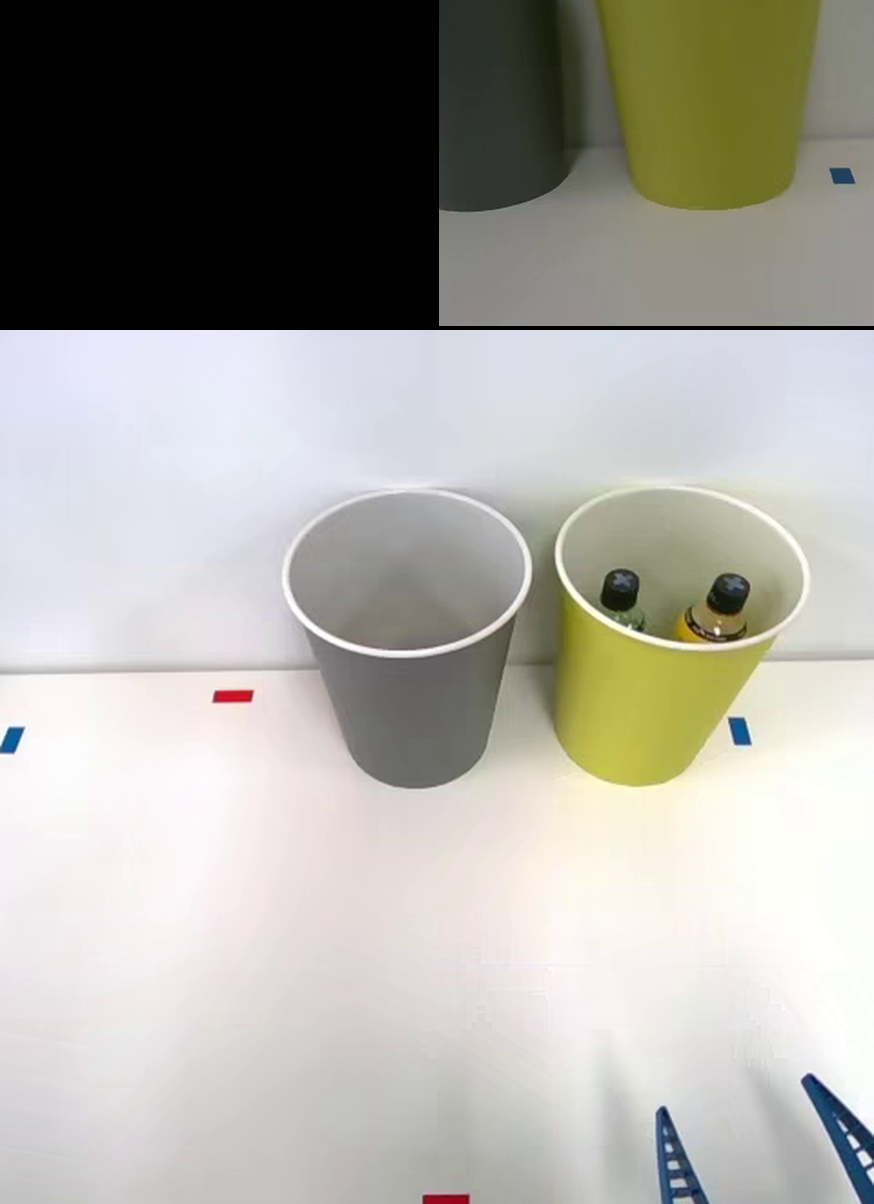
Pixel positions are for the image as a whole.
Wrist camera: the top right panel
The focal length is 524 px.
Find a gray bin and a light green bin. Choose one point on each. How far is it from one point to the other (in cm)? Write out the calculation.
Gray bin: at (473, 64), depth ≈ 42.1 cm
Light green bin: at (712, 51), depth ≈ 38.1 cm
Offset in the image plane ≈ 18.7 cm
Depth offset = 42.1 − 38.1 = 4.0 cm
Straight-line distance = √(offset in the image plane² + depth offset²) = √(18.7² + 4.0²) = 19.1 cm
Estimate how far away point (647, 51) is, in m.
0.40
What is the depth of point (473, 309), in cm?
36.0
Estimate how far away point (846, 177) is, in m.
0.49
